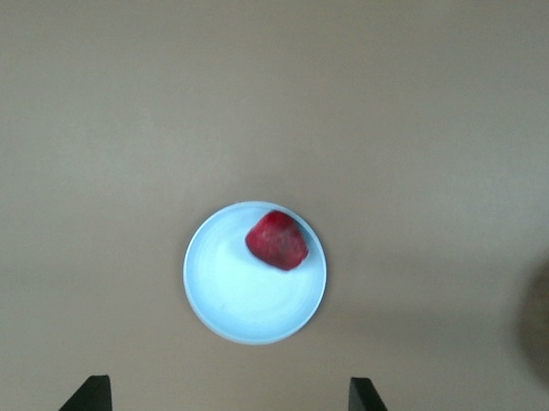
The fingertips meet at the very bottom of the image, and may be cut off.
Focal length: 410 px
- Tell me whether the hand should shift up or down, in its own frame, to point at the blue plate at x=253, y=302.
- Down.
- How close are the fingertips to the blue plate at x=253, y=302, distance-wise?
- 42.1 cm.
